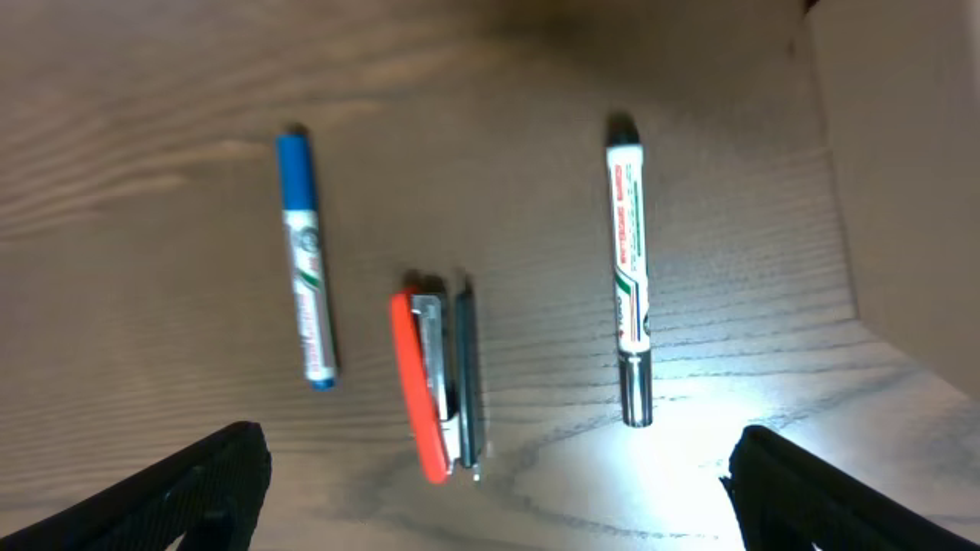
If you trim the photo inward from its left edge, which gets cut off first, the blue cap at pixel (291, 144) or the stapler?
the blue cap
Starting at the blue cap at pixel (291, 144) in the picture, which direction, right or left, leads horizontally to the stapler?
right
